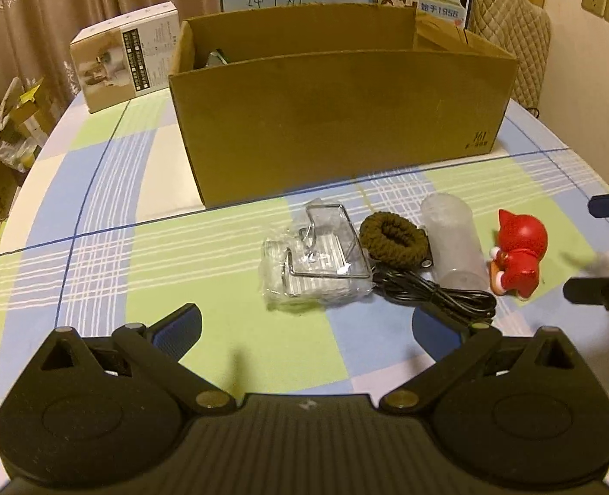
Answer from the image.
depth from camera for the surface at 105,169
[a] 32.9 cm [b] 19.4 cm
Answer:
a
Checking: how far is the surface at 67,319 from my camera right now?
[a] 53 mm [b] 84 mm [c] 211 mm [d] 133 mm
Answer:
c
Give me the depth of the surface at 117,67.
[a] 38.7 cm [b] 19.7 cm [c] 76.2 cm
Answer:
a
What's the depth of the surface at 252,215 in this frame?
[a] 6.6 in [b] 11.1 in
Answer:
b
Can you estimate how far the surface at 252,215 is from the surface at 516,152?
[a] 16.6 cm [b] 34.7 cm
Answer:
b
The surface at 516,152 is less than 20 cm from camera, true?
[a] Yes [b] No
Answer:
b
